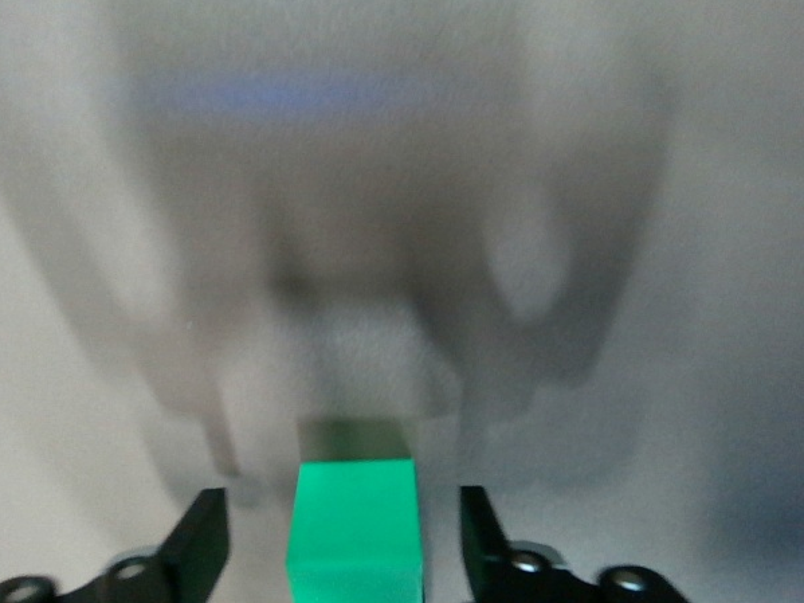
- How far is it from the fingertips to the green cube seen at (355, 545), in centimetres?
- 3.6 cm
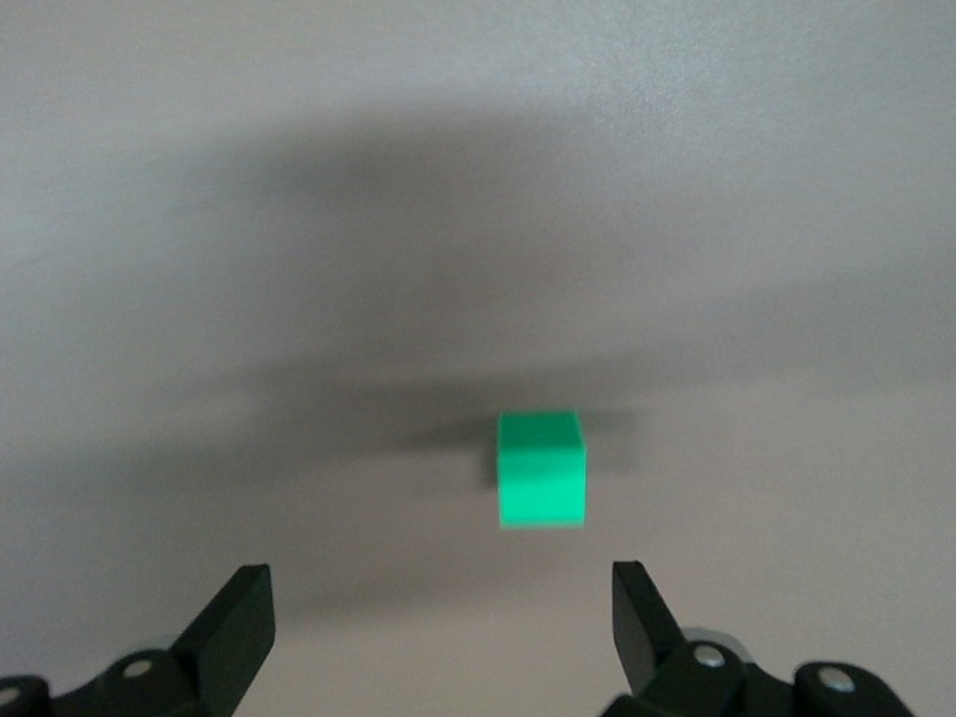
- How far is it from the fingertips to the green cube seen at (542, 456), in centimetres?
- 8.0 cm
